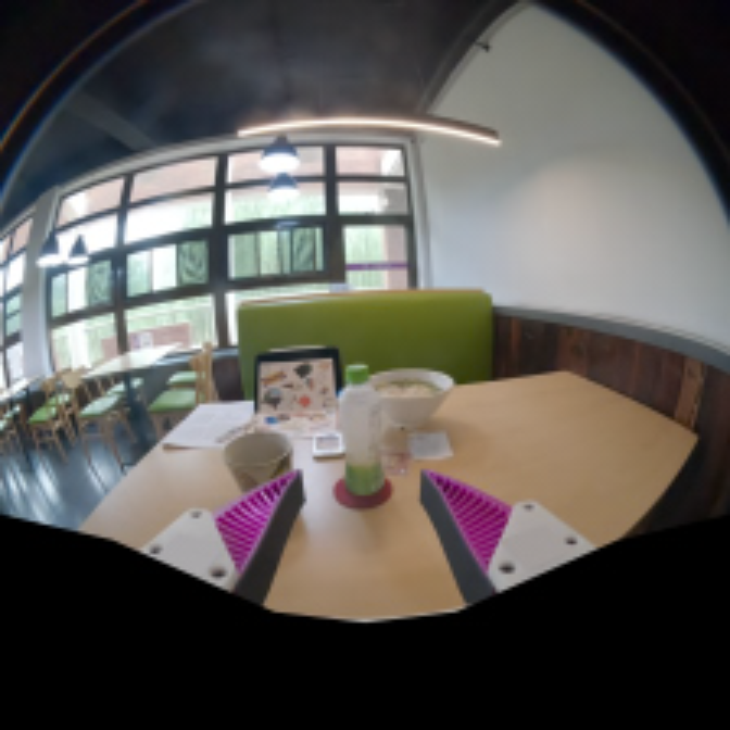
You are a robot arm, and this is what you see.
**So how far away from us is the spot at pixel <213, 301> in this picture? Answer in meters. Tell me briefly.**
Around 2.84 m.

**So how far away from us is the spot at pixel <516, 161> in this picture? Answer in meters. Tell me briefly.**
Around 1.24 m.

**So how far away from us is the spot at pixel <200, 174> in this picture? Answer in meters. Tell me briefly.**
Around 2.38 m.

**So how far away from us is the spot at pixel <402, 203> in this picture? Answer in meters. Tell me briefly.**
Around 3.17 m.

**So how far away from us is the spot at pixel <226, 294> in this picture? Answer in meters. Tell me briefly.**
Around 2.88 m.

